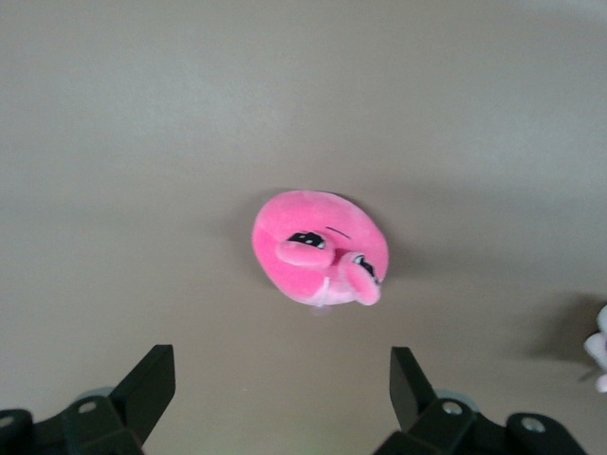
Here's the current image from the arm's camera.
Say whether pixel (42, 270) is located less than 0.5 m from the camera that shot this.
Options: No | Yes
No

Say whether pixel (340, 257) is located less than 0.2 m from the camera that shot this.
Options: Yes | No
No

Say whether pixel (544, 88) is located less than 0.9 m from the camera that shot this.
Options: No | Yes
Yes

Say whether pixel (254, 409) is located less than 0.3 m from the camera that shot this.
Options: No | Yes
No

